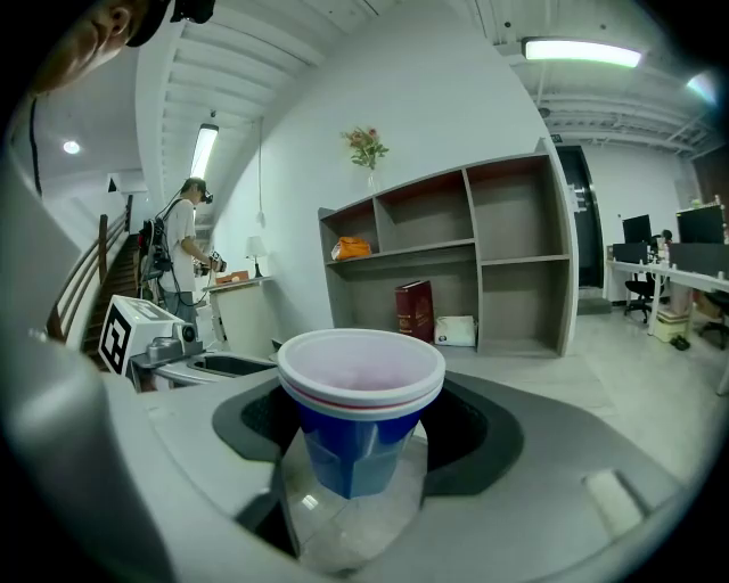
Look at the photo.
Q: How far is the point at <251, 183> from where the picture was taken?
A: Somewhere near 150 centimetres.
Q: How far is the point at <448, 314> from where the picture was taken?
A: Somewhere near 62 centimetres.
Q: How far is the point at <324, 175> from where the picture was taken?
A: Somewhere near 89 centimetres.
Q: How far is the point at <255, 333> from where the picture was taken?
A: Somewhere near 105 centimetres.
Q: How far is the point at <448, 309> from where the picture was taken?
A: Somewhere near 62 centimetres.
Q: How far is the point at <353, 273> from where the picture was taken?
A: Somewhere near 86 centimetres.
Q: i need the depth for the point at <255, 149>
A: Looks like 139 centimetres.
